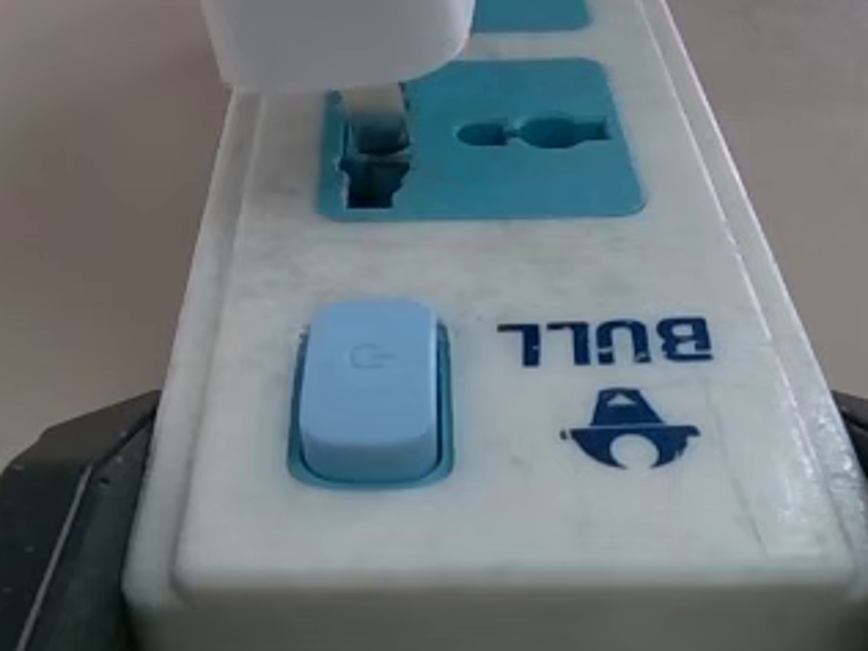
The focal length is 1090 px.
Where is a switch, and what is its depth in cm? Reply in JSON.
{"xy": [366, 388], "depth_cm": 8.8}
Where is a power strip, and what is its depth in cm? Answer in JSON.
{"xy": [641, 539], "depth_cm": 7.9}
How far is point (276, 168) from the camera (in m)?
0.120
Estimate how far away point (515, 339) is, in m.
0.096
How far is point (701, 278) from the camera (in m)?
0.101
